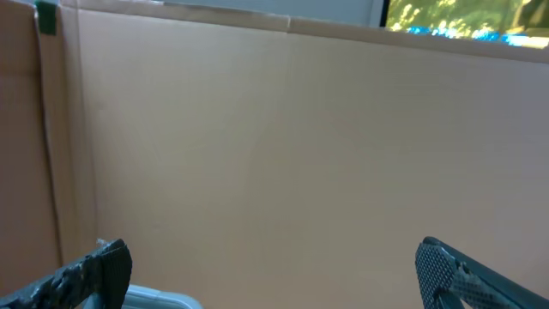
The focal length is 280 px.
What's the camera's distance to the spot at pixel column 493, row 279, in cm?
6.7
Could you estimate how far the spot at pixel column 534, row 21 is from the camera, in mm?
2126
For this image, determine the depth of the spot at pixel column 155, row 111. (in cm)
66.9
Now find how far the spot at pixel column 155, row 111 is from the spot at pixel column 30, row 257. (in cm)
43.5
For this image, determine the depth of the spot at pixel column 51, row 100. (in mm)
620
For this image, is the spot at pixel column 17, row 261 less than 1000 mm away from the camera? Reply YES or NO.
YES
